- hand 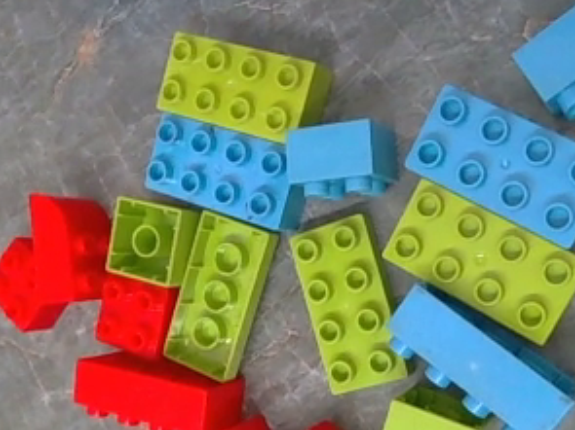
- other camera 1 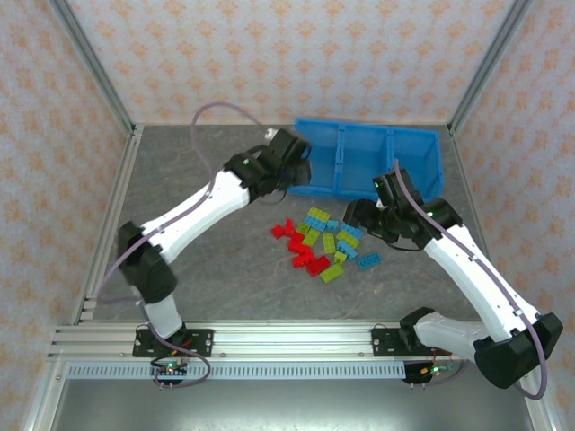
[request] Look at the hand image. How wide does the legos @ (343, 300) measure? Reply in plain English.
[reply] 33 millimeters
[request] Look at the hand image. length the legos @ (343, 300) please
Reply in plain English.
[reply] Estimated 64 millimeters.
